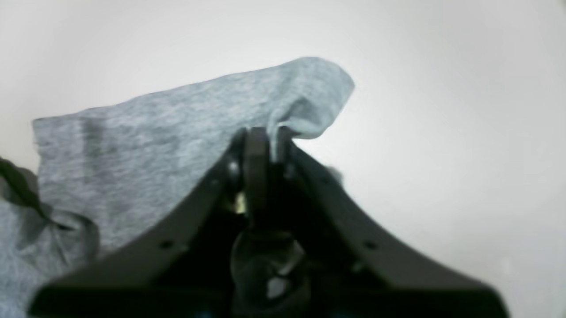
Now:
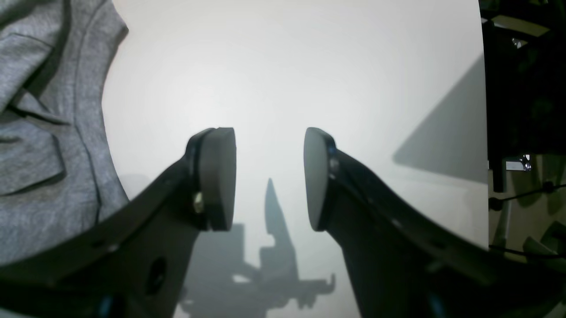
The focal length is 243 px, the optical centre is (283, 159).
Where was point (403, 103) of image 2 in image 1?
out of view
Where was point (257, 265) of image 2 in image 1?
out of view
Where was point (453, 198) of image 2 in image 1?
out of view
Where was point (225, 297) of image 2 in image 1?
out of view
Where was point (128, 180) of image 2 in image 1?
out of view
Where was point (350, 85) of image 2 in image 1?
out of view
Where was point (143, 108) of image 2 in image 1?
out of view
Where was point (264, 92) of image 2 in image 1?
out of view
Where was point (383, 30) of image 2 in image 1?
out of view
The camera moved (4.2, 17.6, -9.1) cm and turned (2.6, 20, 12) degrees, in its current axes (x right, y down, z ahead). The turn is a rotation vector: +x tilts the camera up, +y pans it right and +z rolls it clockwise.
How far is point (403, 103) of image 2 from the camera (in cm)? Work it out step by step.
Match in image 1: out of view, so can't triangulate
Depth by eye ≈ 26.2 cm
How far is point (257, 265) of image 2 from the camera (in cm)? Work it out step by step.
Match in image 1: out of view, so can't triangulate
Depth by eye ≈ 22.0 cm
